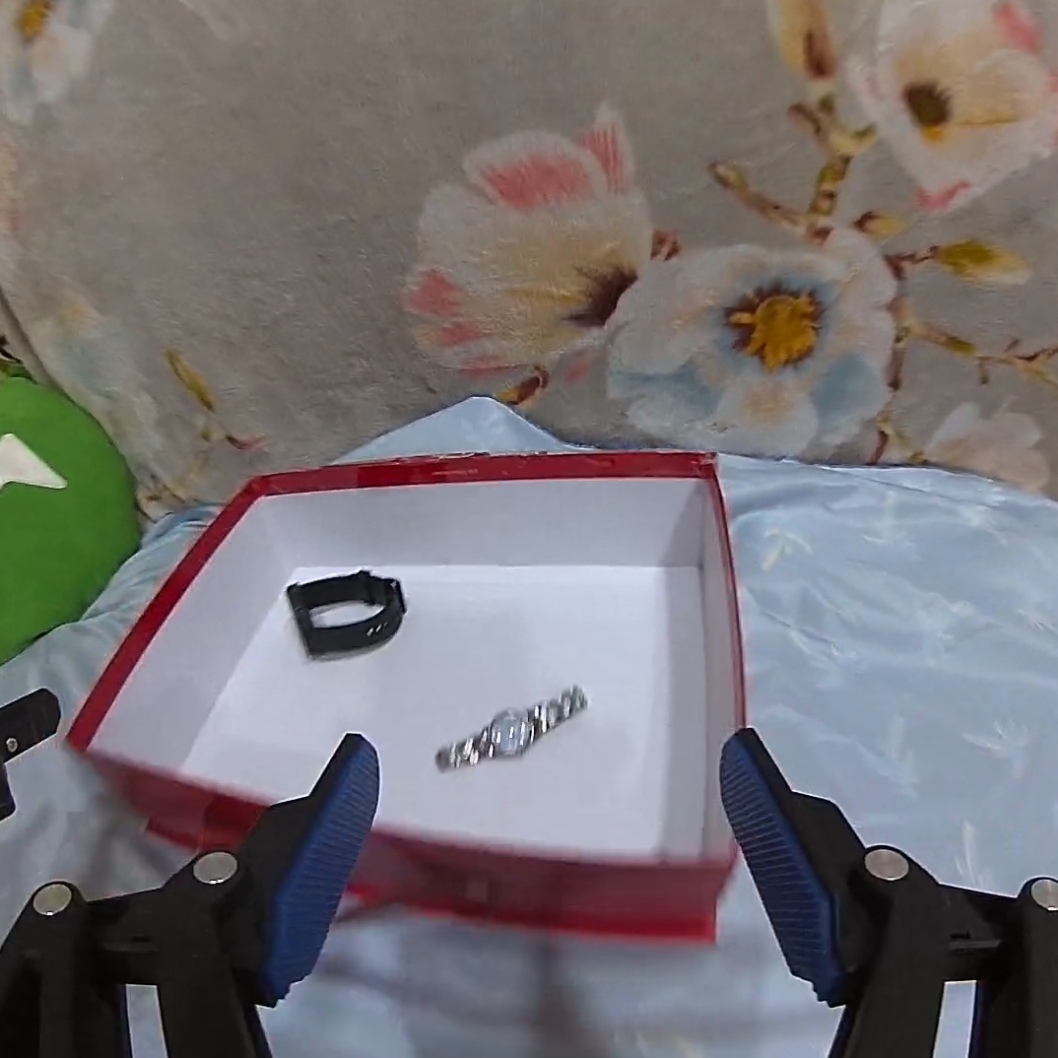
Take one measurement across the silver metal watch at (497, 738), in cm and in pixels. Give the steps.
Actual size ≈ 8.8 cm
Edge pixels: (436, 760), (586, 707)
Apparent size = √((586 − 436)² + (760 − 707)²) = 159 px
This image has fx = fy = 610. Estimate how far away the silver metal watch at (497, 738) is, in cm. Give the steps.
Distance from the camera = focal length × actual size ÷ apparent size = 610 × 8.8 ÷ 159 = 33.8 cm
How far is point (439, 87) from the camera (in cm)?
26.7
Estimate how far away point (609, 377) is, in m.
0.430
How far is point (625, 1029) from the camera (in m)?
0.201
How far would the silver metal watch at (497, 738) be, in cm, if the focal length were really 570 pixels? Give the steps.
Distance from the camera = focal length × actual size ÷ apparent size = 570 × 8.8 ÷ 159 = 31.5 cm
